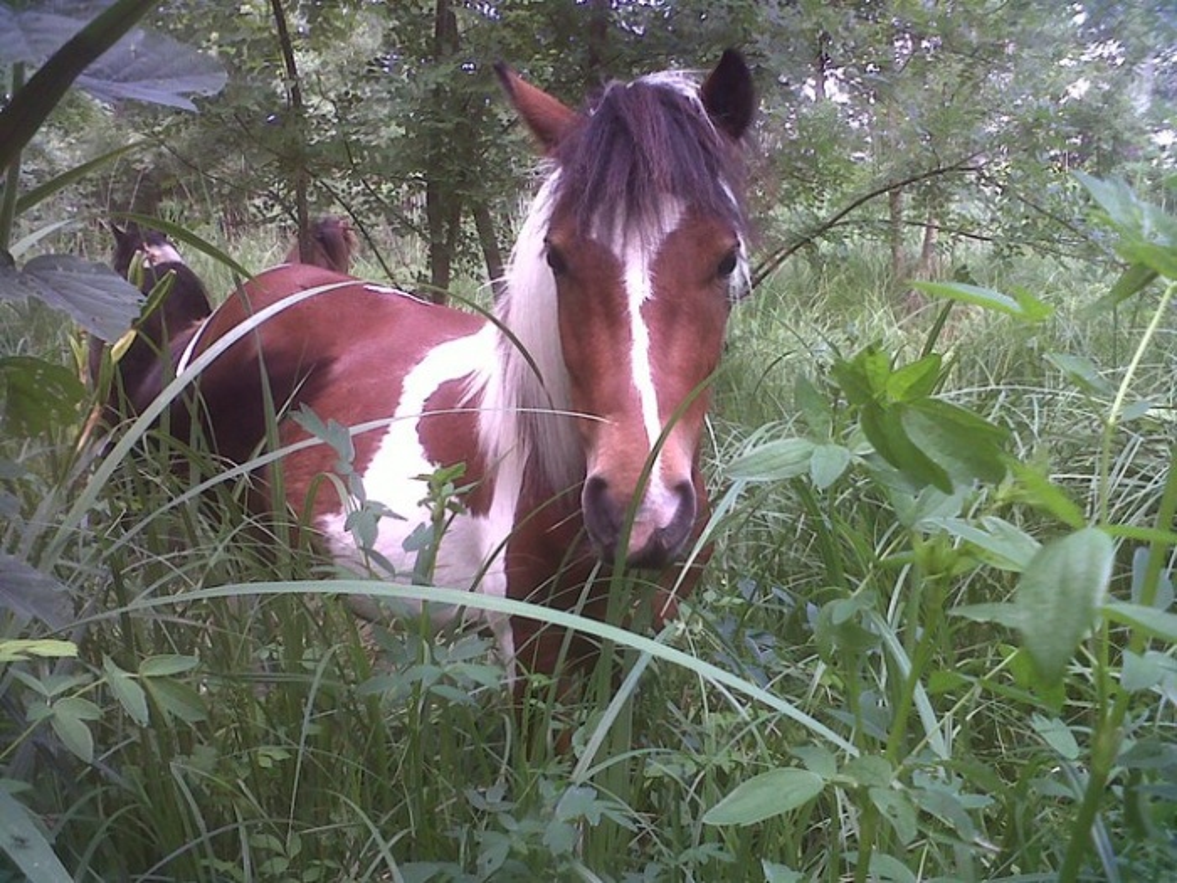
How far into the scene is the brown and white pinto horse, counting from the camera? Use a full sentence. Looking through the camera, the brown and white pinto horse is about 6.2 feet away.
